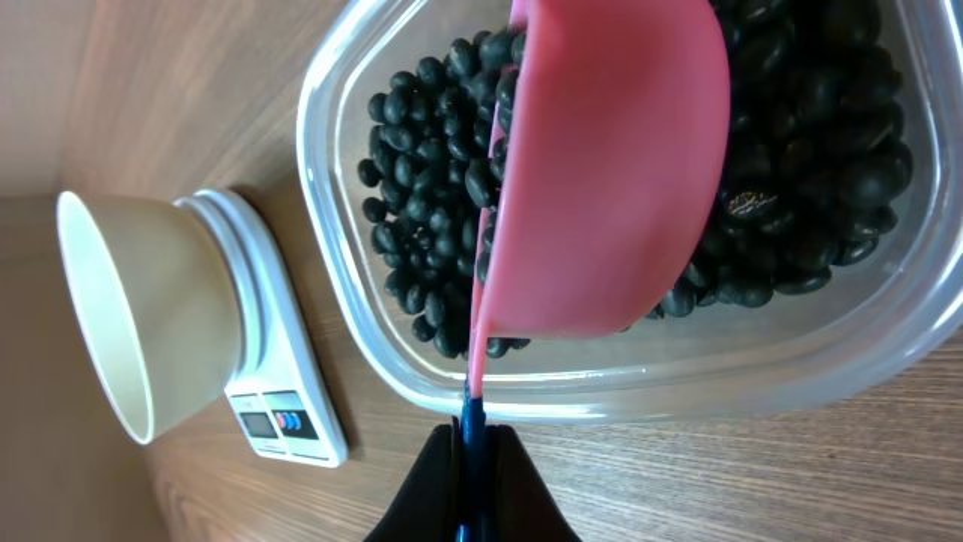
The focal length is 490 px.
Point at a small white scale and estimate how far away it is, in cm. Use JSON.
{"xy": [276, 392], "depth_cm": 35.5}
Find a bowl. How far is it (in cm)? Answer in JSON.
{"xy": [757, 378], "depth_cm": 8.5}
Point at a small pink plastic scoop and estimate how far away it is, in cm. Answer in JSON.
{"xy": [620, 125], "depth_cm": 7.7}
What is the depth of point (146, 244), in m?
0.273
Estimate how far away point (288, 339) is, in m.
0.325
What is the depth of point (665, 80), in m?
0.078
